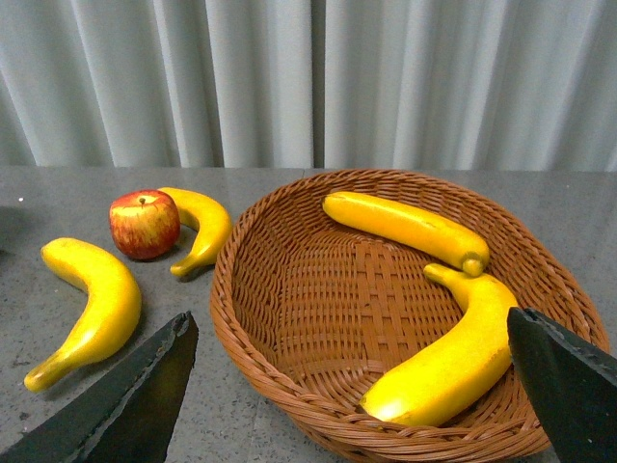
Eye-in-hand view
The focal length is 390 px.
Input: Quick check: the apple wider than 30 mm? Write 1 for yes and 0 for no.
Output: 1
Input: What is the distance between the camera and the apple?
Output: 378 mm.
